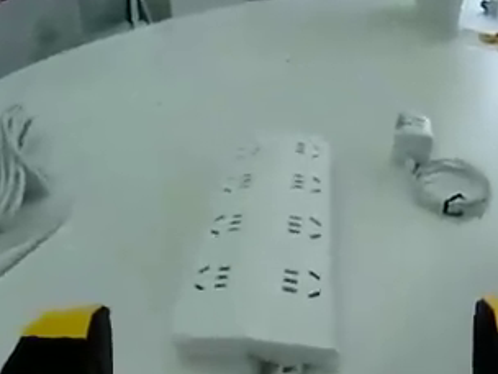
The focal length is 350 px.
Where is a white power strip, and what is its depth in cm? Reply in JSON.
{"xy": [256, 299], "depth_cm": 17.8}
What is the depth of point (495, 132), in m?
0.37
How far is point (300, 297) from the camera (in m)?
0.18
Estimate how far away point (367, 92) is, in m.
0.47
